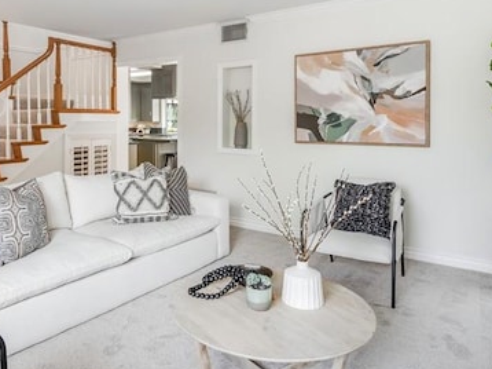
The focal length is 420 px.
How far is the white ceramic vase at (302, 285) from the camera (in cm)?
195.3
